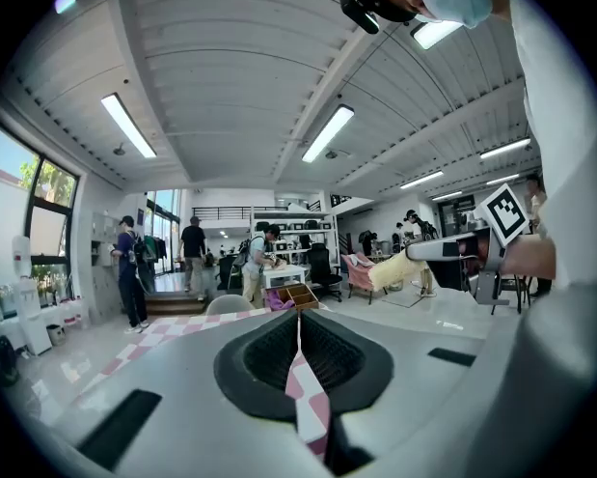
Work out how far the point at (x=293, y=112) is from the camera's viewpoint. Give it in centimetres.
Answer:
160.1 centimetres
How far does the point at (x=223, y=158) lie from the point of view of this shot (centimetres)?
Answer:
244.3 centimetres
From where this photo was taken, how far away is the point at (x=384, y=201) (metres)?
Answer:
4.866 metres
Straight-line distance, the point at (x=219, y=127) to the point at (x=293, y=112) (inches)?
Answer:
43.5 inches
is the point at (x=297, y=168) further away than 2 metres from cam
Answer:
yes
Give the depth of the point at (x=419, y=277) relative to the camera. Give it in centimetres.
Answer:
300.5 centimetres
